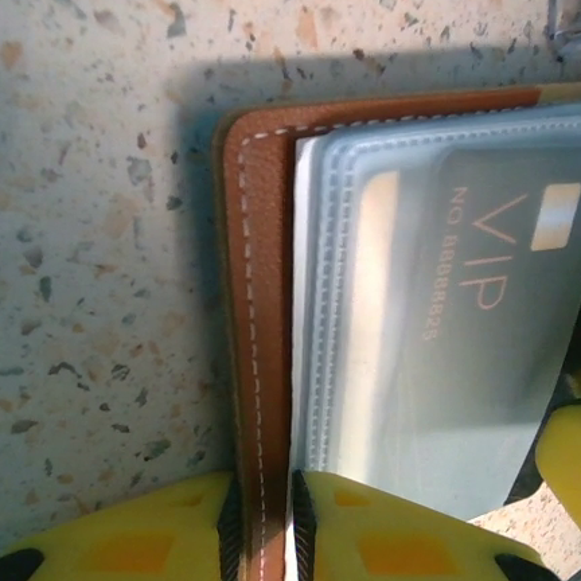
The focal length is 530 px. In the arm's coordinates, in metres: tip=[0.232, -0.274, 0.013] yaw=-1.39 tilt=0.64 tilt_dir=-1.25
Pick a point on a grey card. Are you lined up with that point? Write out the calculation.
Grey card: at (476, 292)
Spot straight below the gripper: (267, 496)
Gap right in the picture ≈ 0.033 m
Gap up in the picture ≈ 0.036 m
Picture right, in the arm's axes = (cos(yaw), sin(yaw)) = (cos(-1.39), sin(-1.39)) = (0.180, -0.984)
Picture up, in the arm's axes = (-sin(yaw), cos(yaw)) = (0.984, 0.180)
Move = gap right × picture right + gap up × picture up = 0.033 × (0.180, -0.984) + 0.036 × (0.984, 0.180) = (0.041, -0.026) m
New position = tip + move = (0.232, -0.274) + (0.041, -0.026) = (0.273, -0.300) m
Length of the move = √(0.041² + (-0.026)²) = 0.049 m
Lined up (within 0.02 m)? 0.049 ≥ 0.02, so no
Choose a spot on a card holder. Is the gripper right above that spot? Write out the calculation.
Card holder: at (254, 319)
Spot straight below the gripper: (267, 496)
Gap right in the picture ≈ -0.004 m
Gap up in the picture ≈ 0.037 m
Picture right, in the arm's axes = (cos(yaw), sin(yaw)) = (cos(-1.39), sin(-1.39)) = (0.180, -0.984)
Picture up, in the arm's axes = (-sin(yaw), cos(yaw)) = (0.984, 0.180)
Move = gap right × picture right + gap up × picture up = -0.004 × (0.180, -0.984) + 0.037 × (0.984, 0.180) = (0.036, 0.011) m
New position = tip + move = (0.232, -0.274) + (0.036, 0.011) = (0.268, -0.263) m
Length of the move = √(0.036² + 0.011²) = 0.038 m
Lined up (within 0.02 m)? 0.038 ≥ 0.02, so no
